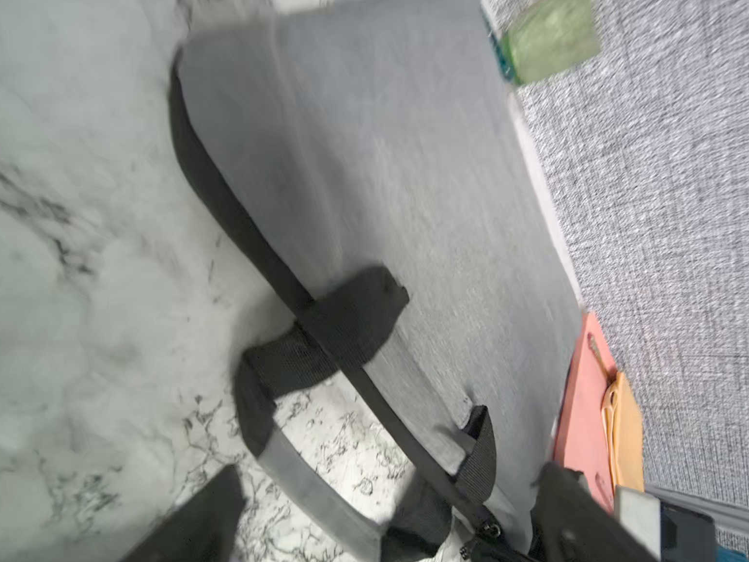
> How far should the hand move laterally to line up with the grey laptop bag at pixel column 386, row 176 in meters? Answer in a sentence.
Taken left-right from the claw, the grey laptop bag at pixel column 386, row 176 is located 0.004 m right.
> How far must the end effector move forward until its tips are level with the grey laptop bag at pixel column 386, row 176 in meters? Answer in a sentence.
The forward offset of the grey laptop bag at pixel column 386, row 176 from the gripper's fingertips along the approach axis is 0.143 m.
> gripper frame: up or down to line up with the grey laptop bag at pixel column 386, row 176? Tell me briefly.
Go up.
